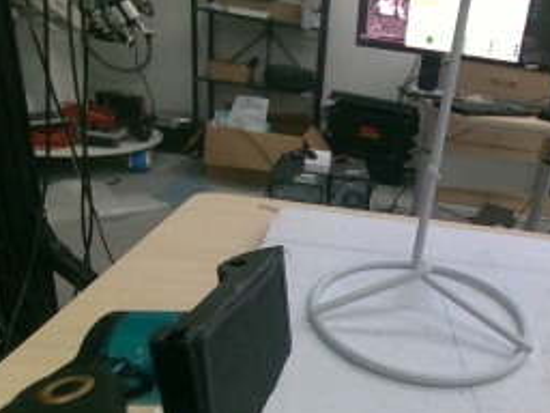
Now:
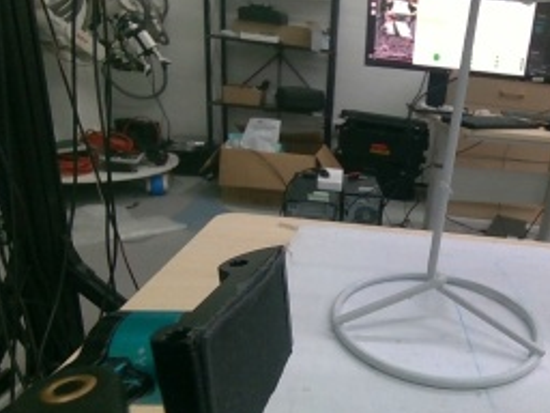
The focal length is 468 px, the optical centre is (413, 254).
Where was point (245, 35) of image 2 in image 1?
[234, 9]
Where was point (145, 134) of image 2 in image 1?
[127, 108]
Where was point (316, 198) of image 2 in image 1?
[303, 181]
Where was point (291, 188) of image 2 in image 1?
[277, 169]
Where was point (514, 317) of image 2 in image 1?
[502, 310]
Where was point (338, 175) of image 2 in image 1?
[326, 157]
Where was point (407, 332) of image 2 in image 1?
[388, 324]
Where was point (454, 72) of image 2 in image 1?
[446, 55]
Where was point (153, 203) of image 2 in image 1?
[135, 180]
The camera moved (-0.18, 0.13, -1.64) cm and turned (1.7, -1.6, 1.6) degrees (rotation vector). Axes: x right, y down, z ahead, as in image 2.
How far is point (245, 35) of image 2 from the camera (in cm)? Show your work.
Same point in image 1: (234, 9)
Lens distortion: small
With the camera's turn undone = (234, 9) rotated by (-1.7, 1.6, -1.6) degrees = (245, 34)
Parallax in y = 34 - 35 = -1 px, too small to triangulate
Depth ~ 280.7 cm
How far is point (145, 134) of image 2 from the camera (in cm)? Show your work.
Same point in image 1: (127, 108)
Lens distortion: small
With the camera's turn undone = (127, 108) rotated by (-1.7, 1.6, -1.6) degrees = (143, 133)
Parallax in x = 143 - 145 = -2 px, too small to triangulate
Depth ~ 275.4 cm
